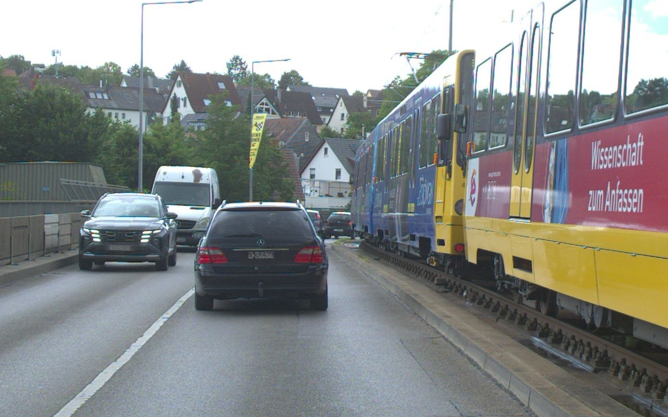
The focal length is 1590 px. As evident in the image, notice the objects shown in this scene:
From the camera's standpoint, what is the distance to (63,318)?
1990cm

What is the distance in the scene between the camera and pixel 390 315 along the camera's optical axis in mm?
20850

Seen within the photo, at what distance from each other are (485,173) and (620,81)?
8146 mm

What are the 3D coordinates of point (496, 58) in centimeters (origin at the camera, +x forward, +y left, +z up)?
(1935, -198, 182)

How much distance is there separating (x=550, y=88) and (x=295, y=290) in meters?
5.99

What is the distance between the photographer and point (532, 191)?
1540 centimetres

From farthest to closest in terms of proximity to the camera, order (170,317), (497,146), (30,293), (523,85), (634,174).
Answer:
(30,293)
(170,317)
(497,146)
(523,85)
(634,174)

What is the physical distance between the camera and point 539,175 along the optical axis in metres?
15.2

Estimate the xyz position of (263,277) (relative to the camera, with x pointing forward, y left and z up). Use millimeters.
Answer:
(19854, 878, -855)

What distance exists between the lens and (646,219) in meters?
10.4

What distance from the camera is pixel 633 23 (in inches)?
443

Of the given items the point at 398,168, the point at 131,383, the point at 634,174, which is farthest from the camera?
the point at 398,168

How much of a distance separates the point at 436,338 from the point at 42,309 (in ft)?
21.5

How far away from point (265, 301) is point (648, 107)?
965cm

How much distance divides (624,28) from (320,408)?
11.5 feet

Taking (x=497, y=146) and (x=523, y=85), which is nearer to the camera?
(x=523, y=85)

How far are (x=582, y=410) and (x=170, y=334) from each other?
8.30 metres

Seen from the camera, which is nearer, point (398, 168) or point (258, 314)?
point (258, 314)

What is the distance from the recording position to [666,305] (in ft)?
32.3

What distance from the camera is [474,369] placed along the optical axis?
47.4 ft

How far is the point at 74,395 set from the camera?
12.3m

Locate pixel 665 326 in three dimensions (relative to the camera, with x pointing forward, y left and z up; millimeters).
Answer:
(9980, -2082, -738)
